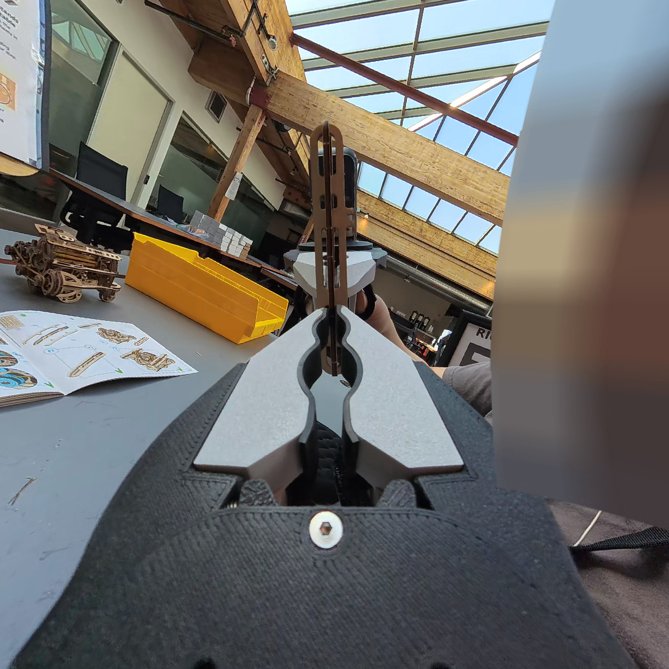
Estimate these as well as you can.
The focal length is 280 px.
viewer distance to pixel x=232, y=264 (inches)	142.7
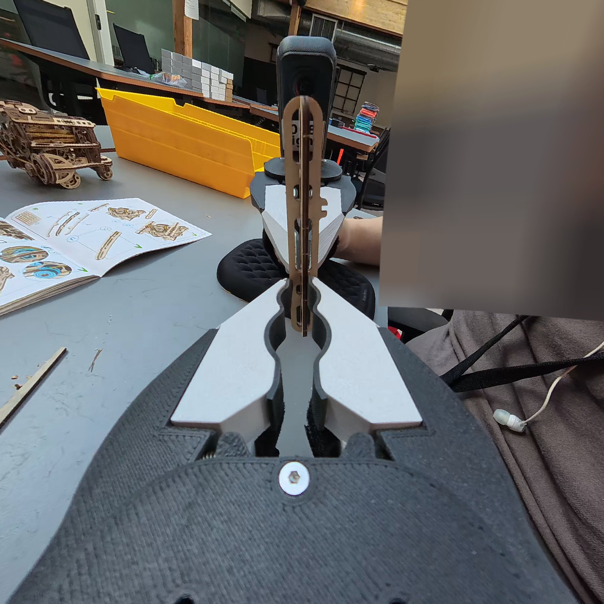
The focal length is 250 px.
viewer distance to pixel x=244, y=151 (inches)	16.9
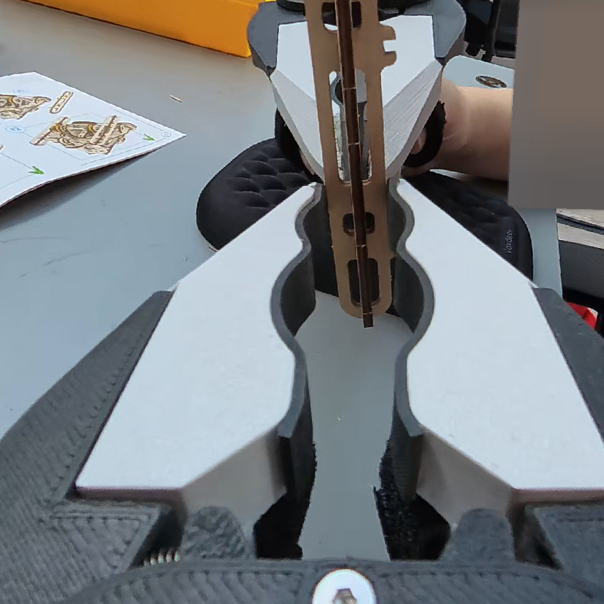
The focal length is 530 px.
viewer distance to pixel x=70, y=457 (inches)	2.9
